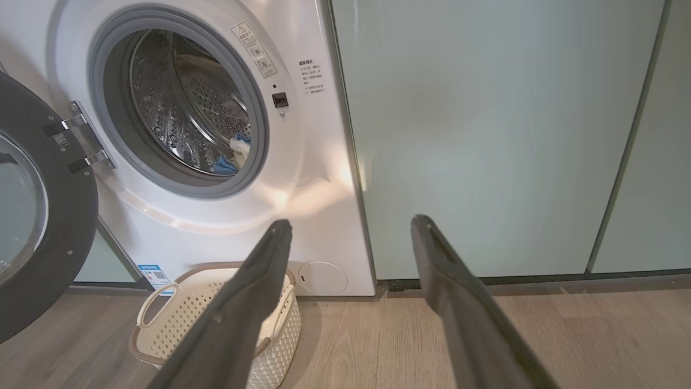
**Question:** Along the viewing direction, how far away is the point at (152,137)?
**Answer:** 61.6 cm

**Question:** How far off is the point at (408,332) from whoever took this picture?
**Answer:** 60.9 cm

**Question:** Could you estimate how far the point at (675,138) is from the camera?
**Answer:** 39.9 cm

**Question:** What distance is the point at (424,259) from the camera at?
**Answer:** 8.9 cm

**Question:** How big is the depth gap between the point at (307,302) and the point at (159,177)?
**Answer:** 12.9 cm

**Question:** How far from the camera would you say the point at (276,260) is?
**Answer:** 8.7 cm

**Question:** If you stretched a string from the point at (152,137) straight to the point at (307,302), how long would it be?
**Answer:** 50.5 cm

